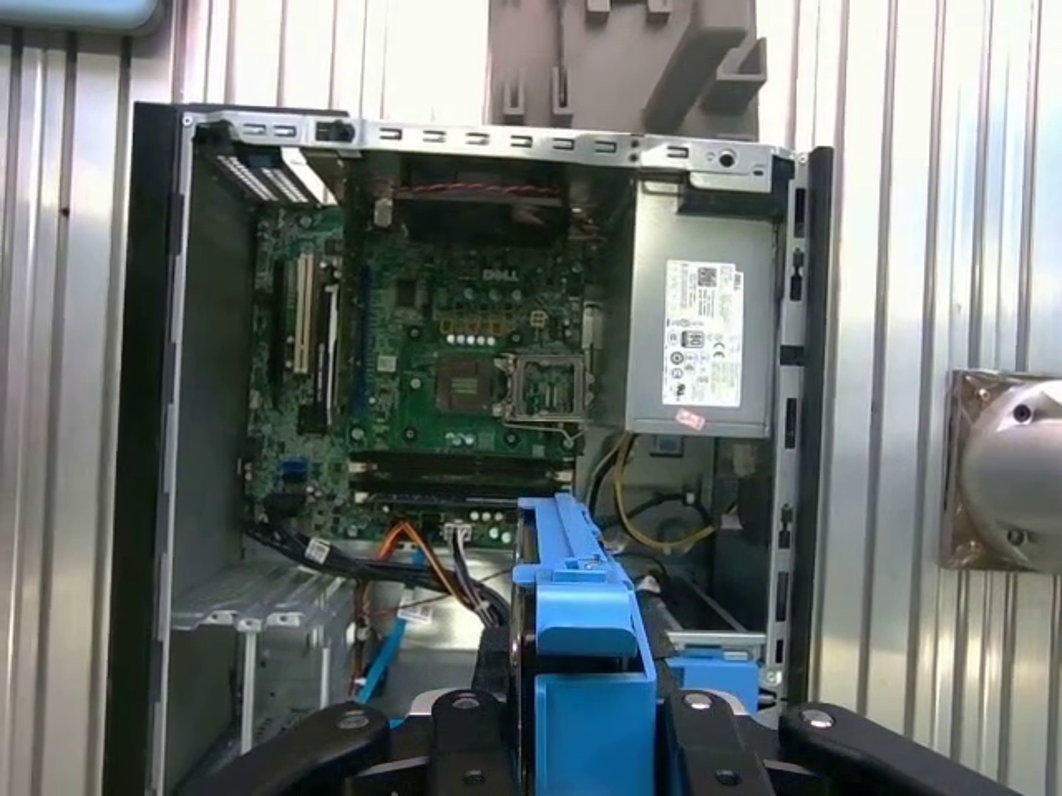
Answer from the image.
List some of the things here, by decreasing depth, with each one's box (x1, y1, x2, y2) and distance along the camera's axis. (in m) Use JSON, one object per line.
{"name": "gray plastic part", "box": [490, 0, 765, 139], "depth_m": 0.505}
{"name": "gray plastic part", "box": [501, 76, 526, 126], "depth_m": 0.490}
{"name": "green motherboard", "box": [246, 207, 596, 546], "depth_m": 0.488}
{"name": "gray plastic part", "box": [551, 66, 574, 128], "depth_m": 0.482}
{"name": "light blue plastic object", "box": [667, 650, 760, 715], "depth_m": 0.342}
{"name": "light blue plastic object", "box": [513, 494, 657, 796], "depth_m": 0.116}

